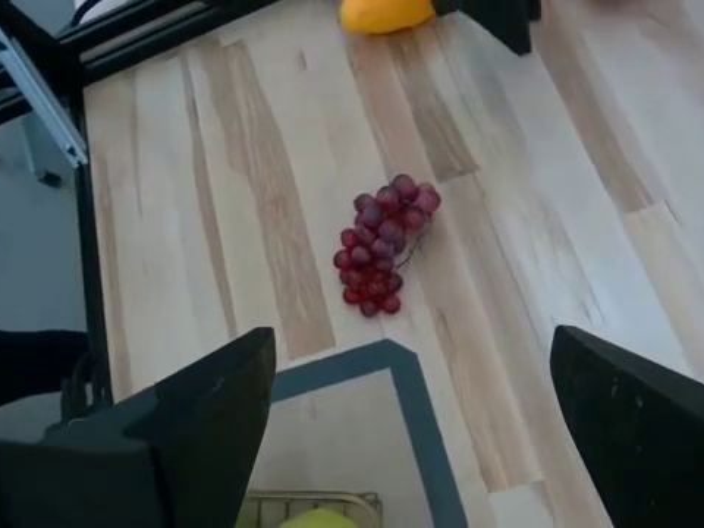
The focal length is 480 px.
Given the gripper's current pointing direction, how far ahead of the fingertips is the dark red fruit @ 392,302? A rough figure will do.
about 11 in

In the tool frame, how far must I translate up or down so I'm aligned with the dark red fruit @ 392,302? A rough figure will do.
down 5 in

